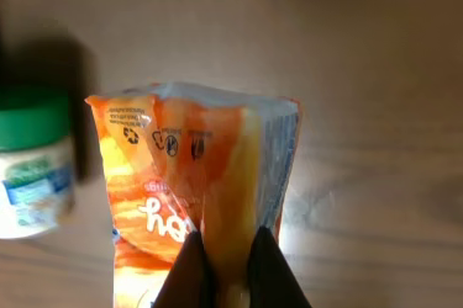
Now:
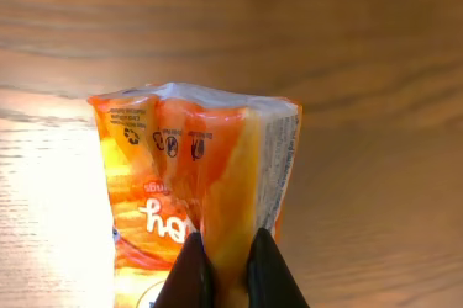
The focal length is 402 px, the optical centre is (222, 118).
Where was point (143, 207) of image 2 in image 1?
moved
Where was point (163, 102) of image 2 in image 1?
moved
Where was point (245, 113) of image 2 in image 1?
moved
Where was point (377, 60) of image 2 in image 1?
out of view
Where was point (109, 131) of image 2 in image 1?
moved
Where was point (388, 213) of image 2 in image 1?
out of view
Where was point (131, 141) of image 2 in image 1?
moved
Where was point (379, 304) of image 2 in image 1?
out of view
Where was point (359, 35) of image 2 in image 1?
out of view
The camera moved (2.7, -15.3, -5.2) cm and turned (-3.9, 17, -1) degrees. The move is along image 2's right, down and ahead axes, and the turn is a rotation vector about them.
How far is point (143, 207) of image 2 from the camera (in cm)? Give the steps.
Same point in image 1: it moved, so can't triangulate
Depth by eye: about 10.6 cm
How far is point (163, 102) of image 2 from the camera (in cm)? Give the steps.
Same point in image 1: it moved, so can't triangulate
Depth by eye: about 9.2 cm
